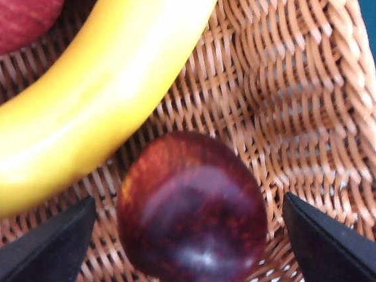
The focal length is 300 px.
> How far are the tips of the gripper jaws from the plum at pixel (193, 211)?
The fingertips are 0.023 m from the plum at pixel (193, 211).
